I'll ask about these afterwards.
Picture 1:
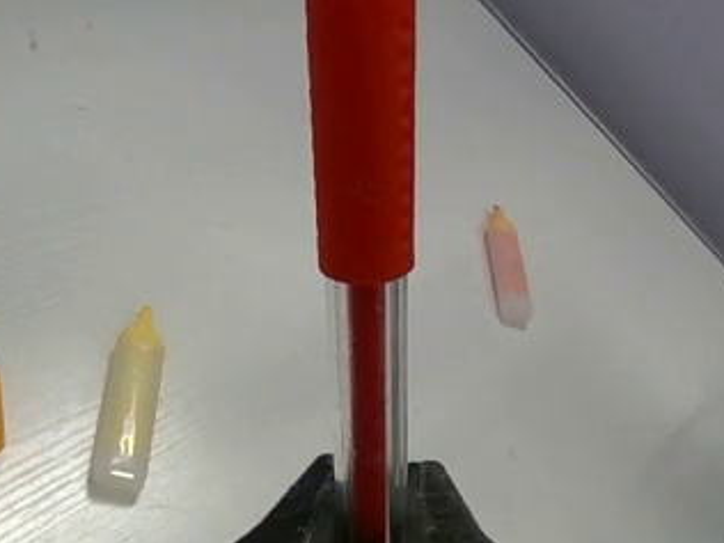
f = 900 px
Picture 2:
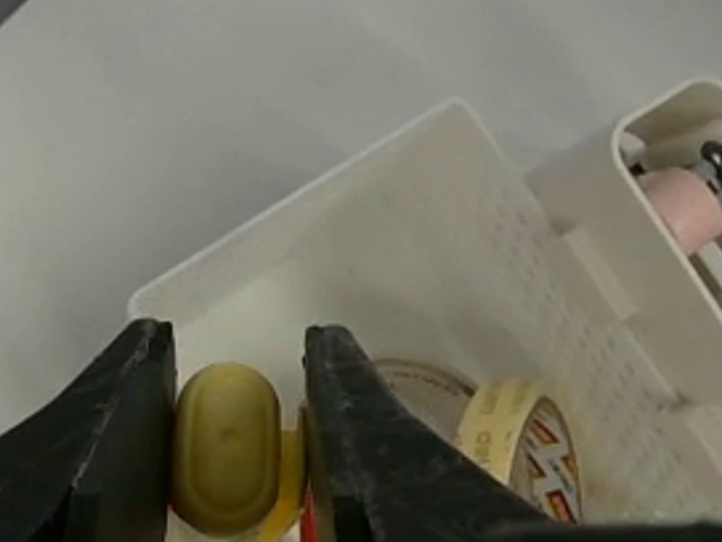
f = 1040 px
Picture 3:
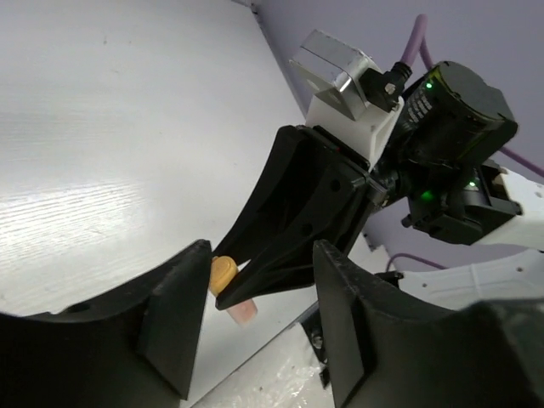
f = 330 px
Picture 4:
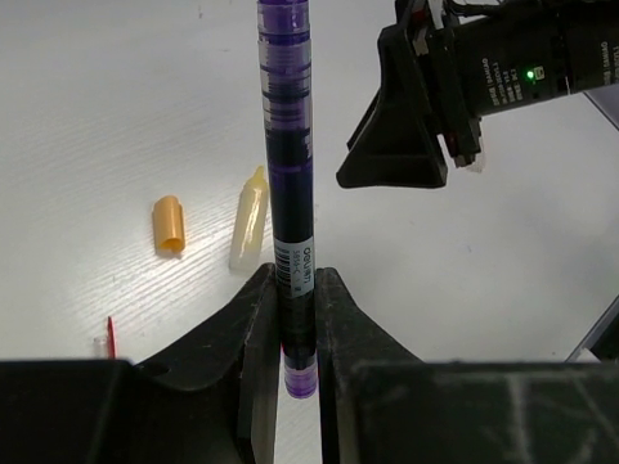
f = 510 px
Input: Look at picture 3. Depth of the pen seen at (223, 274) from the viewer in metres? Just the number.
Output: 0.212
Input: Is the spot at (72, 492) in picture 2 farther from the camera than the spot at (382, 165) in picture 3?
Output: no
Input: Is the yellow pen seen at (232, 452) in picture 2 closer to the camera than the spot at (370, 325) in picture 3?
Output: no
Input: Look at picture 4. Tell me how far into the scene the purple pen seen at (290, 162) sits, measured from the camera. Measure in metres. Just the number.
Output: 0.103
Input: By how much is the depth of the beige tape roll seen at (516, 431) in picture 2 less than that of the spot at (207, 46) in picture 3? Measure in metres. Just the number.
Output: 0.344
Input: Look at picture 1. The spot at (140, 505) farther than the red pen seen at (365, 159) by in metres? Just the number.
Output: 0.311
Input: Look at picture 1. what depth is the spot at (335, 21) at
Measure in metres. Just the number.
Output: 0.083
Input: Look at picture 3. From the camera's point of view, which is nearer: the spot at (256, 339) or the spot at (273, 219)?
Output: spot at (273, 219)
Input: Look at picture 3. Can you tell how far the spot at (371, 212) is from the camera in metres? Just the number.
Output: 0.223
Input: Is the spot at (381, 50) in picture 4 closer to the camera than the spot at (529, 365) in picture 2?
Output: yes
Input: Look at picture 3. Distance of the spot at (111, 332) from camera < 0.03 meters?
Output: no
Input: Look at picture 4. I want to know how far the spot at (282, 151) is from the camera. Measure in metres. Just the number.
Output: 0.102
